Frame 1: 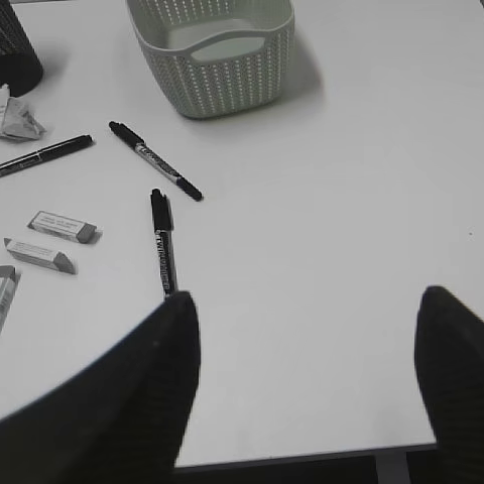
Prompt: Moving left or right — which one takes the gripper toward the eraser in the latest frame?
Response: left

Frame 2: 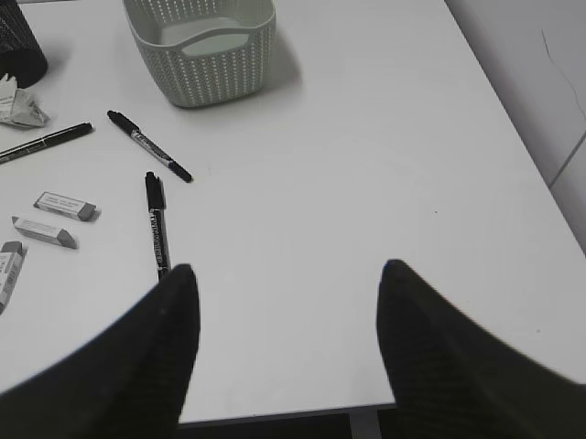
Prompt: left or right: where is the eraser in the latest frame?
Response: left

